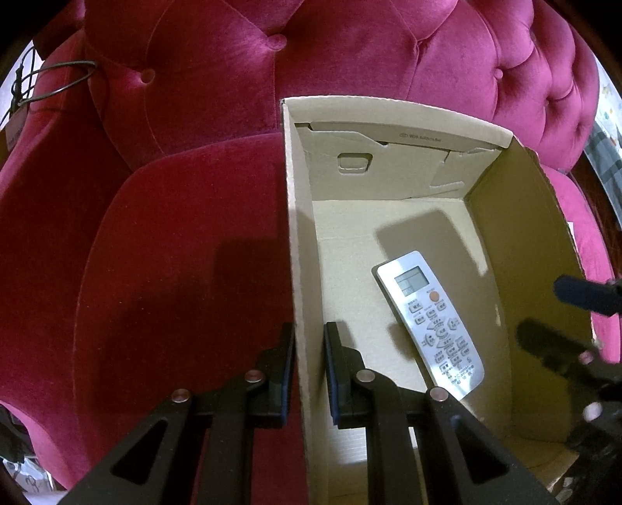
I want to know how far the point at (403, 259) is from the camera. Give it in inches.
Close to 7.6 in.
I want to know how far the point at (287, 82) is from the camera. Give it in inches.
Close to 9.3 in.
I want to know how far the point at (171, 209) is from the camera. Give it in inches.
Close to 9.6 in.
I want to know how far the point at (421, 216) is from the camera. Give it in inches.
Close to 8.9 in.
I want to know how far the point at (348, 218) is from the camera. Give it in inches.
Close to 8.8 in.
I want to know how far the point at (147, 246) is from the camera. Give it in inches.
Close to 8.8 in.
